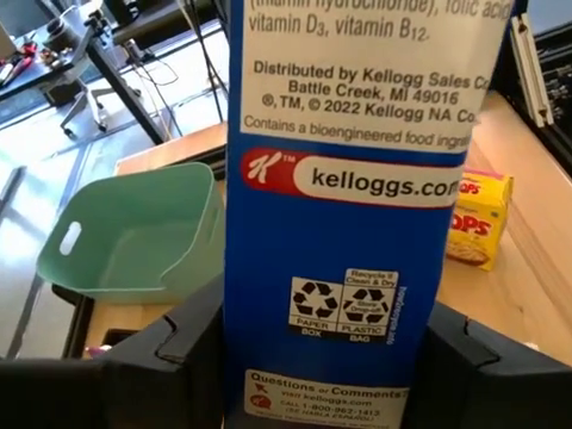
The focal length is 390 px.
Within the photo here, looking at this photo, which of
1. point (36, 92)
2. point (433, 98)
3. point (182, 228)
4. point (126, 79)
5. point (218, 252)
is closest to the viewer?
point (433, 98)

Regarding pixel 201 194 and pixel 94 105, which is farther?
pixel 94 105

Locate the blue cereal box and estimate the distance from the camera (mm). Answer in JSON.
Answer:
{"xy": [340, 215], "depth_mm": 64}

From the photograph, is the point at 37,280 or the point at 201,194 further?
the point at 37,280

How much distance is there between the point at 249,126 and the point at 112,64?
233.9cm

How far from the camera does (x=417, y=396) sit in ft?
0.247

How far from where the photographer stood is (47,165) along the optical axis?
286.8 centimetres

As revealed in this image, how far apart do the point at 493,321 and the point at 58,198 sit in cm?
275.1

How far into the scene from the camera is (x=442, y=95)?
0.056 meters

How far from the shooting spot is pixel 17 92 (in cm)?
168.3

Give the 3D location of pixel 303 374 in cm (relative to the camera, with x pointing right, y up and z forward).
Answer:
(0.3, -3.2, 7.6)

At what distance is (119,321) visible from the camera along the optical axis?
0.584 meters

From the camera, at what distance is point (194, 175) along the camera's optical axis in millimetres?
574

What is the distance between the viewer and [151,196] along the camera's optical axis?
626 millimetres

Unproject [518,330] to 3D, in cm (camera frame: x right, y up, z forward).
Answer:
(24.1, -12.1, 40.9)

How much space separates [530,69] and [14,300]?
2.436m

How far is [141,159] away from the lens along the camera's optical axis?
2.782 ft

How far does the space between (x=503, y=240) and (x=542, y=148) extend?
0.160 metres
